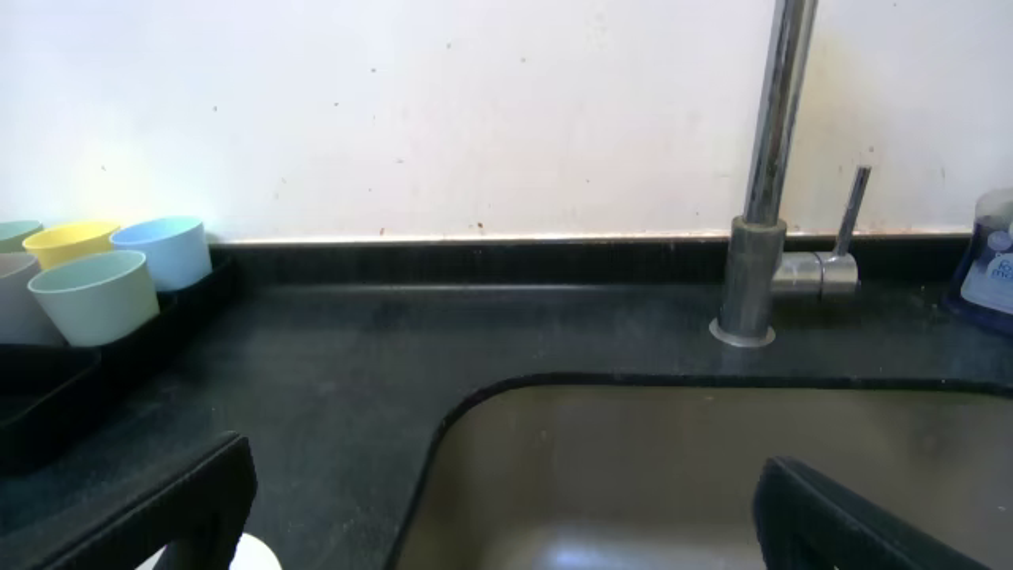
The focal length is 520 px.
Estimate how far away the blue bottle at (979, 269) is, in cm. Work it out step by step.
Real size ≈ 9.7 cm
Edges: (979, 198), (979, 323)
Apparent size = 323 - 198 = 125 px
Distance from the camera = focal length × real size / apparent size = 520 × 9.7 / 125 = 40.4 cm
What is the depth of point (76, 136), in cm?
48.7
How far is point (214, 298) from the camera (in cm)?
47.3
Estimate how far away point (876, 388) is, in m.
0.330
